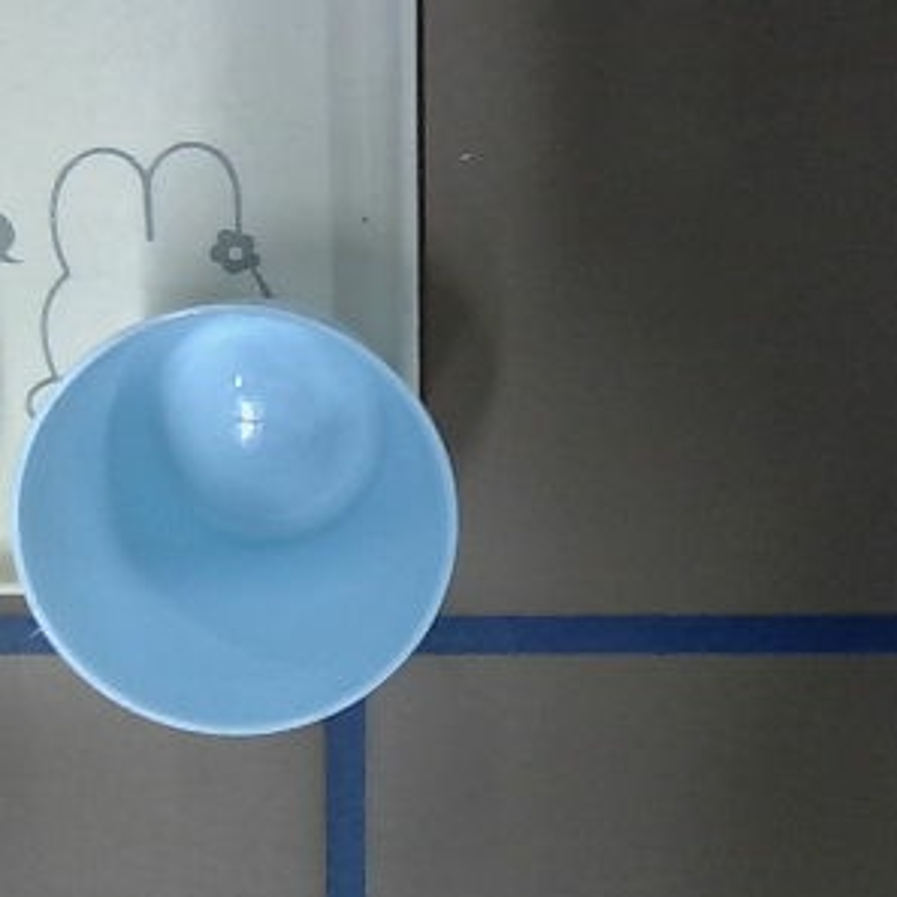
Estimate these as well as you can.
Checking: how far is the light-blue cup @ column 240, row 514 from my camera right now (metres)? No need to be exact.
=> 0.32
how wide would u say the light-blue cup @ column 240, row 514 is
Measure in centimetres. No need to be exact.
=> 8
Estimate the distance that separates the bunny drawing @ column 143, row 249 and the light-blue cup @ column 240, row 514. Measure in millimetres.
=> 64
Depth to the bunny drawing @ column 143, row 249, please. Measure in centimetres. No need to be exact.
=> 31
